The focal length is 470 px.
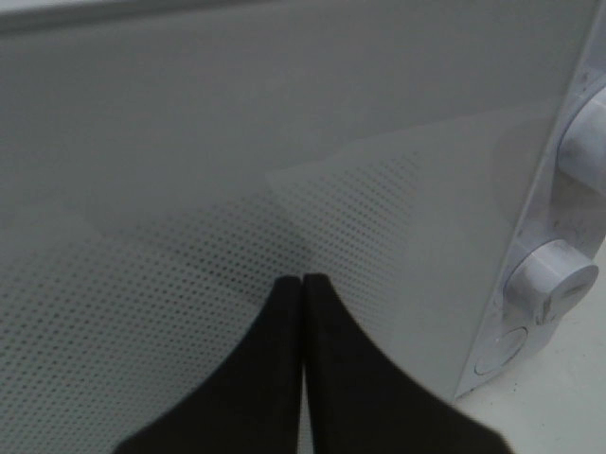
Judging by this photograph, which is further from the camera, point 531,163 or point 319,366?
point 531,163

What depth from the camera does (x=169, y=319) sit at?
11.4 cm

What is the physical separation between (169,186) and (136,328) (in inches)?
1.46

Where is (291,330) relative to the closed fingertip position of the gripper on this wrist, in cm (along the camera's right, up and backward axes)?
(-0.2, 0.8, 3.0)

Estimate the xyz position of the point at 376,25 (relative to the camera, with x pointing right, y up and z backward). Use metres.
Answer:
(0.017, 0.040, -0.104)

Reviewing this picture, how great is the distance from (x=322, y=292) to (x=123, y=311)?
0.149 ft

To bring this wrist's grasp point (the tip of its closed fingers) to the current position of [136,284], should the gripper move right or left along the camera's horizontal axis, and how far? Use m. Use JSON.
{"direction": "left", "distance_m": 0.037}

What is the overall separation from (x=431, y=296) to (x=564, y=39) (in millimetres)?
92

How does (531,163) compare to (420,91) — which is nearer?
(420,91)

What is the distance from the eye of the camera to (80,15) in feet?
0.252

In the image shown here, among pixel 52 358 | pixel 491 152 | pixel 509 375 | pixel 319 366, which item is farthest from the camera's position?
pixel 509 375

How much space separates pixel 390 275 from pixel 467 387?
14.2 cm

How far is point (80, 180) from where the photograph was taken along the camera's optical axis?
8.9cm

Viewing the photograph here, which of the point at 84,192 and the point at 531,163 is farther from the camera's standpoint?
the point at 531,163

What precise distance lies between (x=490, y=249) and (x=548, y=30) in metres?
0.078

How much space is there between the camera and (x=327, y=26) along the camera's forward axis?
0.098 metres

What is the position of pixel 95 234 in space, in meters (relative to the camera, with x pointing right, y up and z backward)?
(-0.042, -0.006, -0.095)

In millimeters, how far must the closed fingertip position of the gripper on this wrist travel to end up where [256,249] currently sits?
24

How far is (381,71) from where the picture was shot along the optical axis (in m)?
0.110

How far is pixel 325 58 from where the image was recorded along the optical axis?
0.101 metres

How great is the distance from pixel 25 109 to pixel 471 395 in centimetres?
28.4

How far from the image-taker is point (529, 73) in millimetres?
135

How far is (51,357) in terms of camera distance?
104mm

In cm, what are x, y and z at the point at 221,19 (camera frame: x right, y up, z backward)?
(-1.5, 3.5, -8.7)

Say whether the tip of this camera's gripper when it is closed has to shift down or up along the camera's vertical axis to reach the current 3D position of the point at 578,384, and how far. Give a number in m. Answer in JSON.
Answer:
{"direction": "down", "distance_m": 0.076}

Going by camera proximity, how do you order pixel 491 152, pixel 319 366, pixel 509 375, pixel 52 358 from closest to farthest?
pixel 319 366, pixel 52 358, pixel 491 152, pixel 509 375

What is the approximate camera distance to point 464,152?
5.46 inches
